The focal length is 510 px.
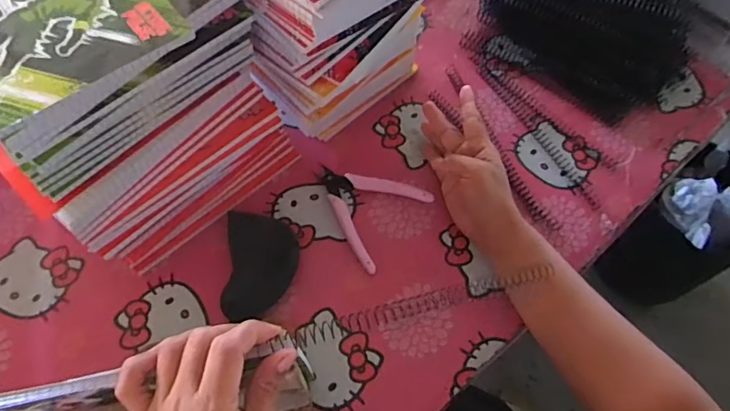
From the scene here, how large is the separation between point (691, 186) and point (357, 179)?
3.017 ft

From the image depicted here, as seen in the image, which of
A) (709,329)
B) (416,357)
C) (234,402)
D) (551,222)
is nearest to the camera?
(234,402)

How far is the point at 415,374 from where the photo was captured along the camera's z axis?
44.9 centimetres

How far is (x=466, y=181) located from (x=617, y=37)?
256 mm

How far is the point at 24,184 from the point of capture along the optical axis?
0.383m

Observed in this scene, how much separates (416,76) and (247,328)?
0.398 meters

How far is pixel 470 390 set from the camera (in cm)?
57.3

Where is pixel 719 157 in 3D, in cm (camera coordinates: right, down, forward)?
(80.2, -10.8, 116.3)

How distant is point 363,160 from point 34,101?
302 millimetres

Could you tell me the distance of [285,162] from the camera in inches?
21.44

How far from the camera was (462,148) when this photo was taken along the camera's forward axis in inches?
19.84

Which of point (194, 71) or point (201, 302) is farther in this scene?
point (201, 302)

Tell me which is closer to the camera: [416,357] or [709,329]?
[416,357]

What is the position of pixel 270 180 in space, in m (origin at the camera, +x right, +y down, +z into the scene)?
(-0.100, -0.027, 0.541)

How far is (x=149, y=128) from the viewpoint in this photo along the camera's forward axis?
1.363 ft

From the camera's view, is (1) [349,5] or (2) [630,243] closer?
(1) [349,5]

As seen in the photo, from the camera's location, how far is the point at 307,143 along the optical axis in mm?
549

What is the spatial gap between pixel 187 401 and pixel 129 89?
0.729 ft

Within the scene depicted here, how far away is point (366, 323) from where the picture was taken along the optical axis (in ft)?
1.534

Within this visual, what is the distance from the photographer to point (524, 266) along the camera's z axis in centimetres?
44.8

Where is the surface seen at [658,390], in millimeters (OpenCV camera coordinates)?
(218, 138, 383)

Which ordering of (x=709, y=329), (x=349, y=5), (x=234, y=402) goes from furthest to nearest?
(x=709, y=329) > (x=349, y=5) > (x=234, y=402)

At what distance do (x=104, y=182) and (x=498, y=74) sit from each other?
0.431m
